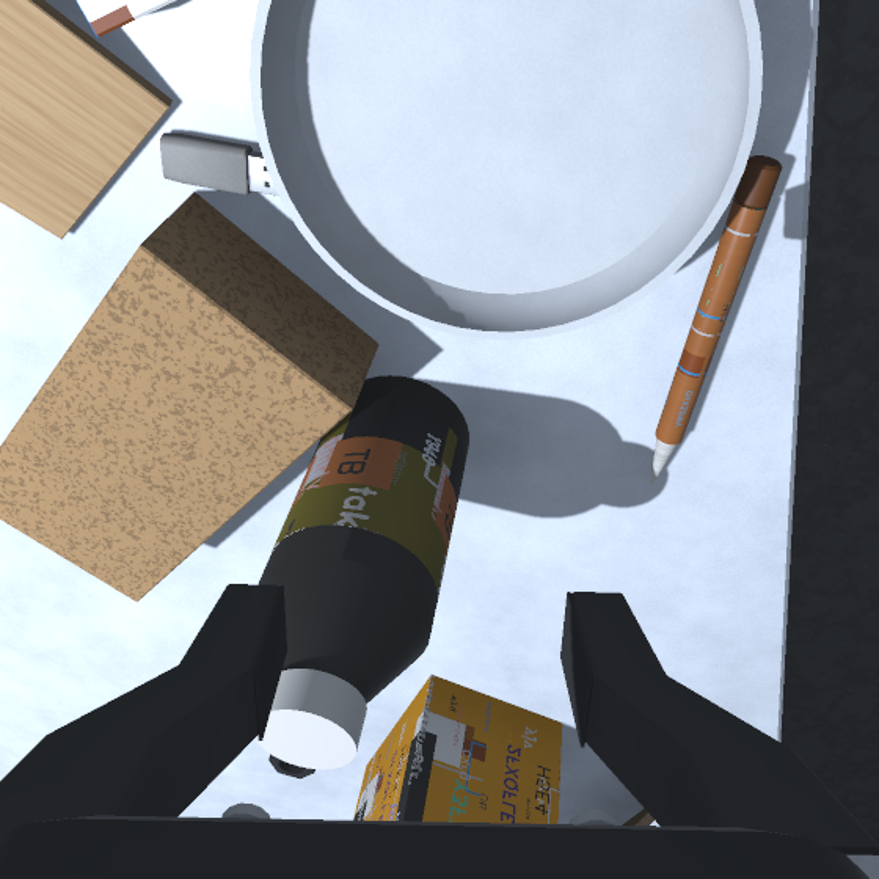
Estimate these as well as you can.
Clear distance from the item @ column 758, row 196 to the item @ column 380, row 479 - 3 inches
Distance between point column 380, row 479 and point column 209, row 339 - 3 inches
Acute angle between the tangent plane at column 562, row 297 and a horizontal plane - 67 deg
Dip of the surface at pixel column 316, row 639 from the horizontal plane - 60 deg
